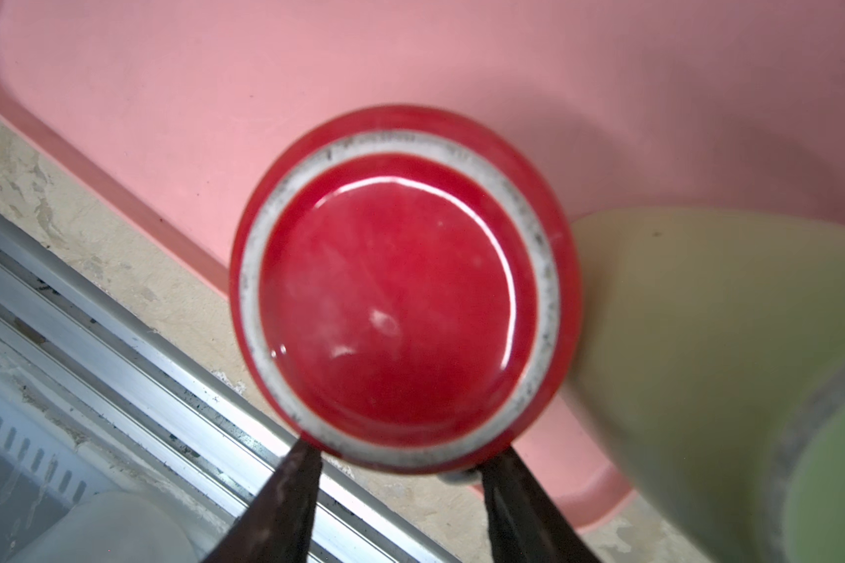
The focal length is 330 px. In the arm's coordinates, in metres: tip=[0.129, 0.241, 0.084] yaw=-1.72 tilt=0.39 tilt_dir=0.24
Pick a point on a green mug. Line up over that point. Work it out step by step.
Green mug: pixel (721, 389)
Going straight down, the gripper lands at: (421, 355)
Error right in the picture ≈ 0.060 m
Error up in the picture ≈ 0.034 m, ignoring height (the point only appears below the landing spot because of the viewpoint)
Picture right, in the arm's axes = (cos(yaw), sin(yaw)) = (cos(-1.72), sin(-1.72)) = (-0.149, -0.989)
Picture up, in the arm's axes = (-sin(yaw), cos(yaw)) = (0.989, -0.149)
Move = error right × picture right + error up × picture up = 0.060 × (-0.149, -0.989) + 0.034 × (0.989, -0.149) = (0.025, -0.064) m
Target = tip + move = (0.129, 0.241) + (0.025, -0.064) = (0.154, 0.177) m
Length of the move = √(0.025² + (-0.064)²) = 0.069 m
Lined up before moving (within 0.02 m)? 0.069 ≥ 0.02, so no
